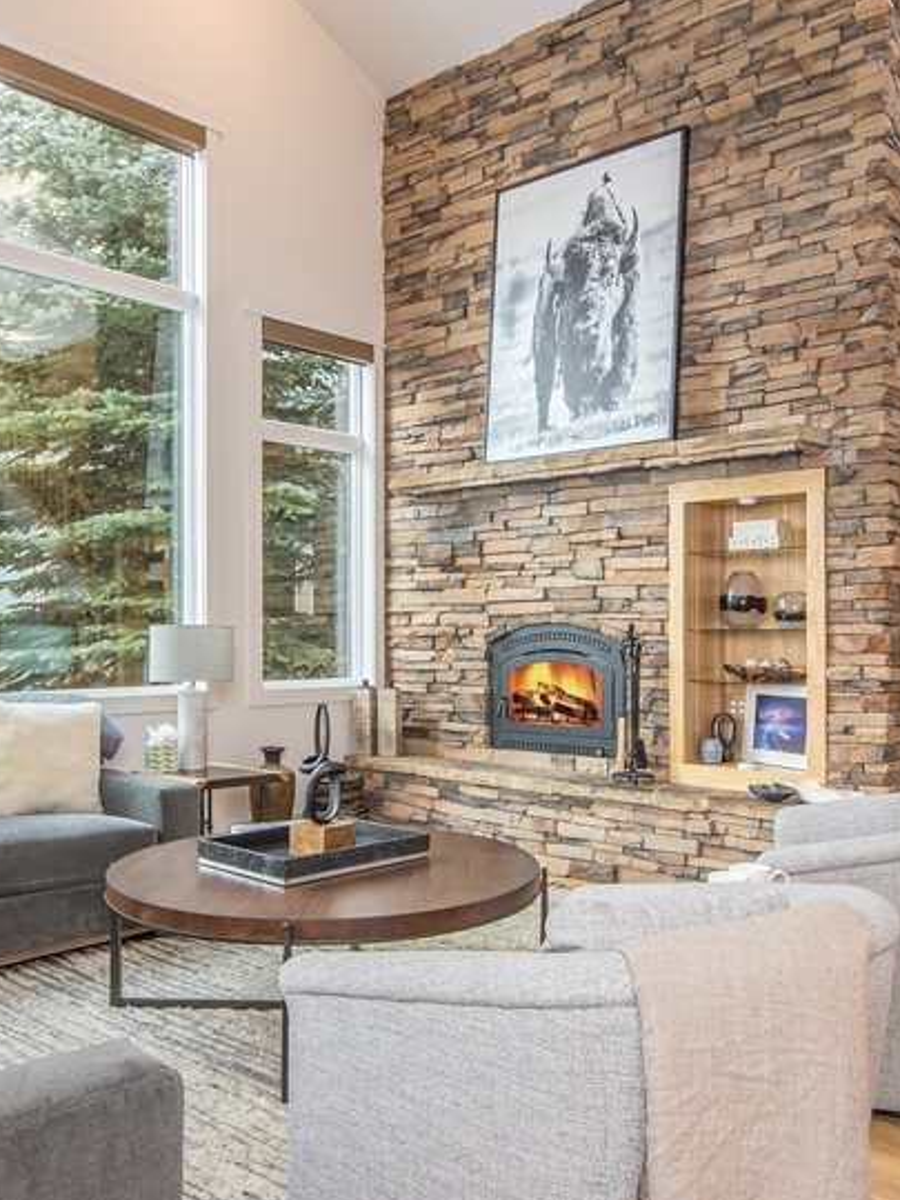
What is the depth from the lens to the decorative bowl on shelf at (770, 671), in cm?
520.7
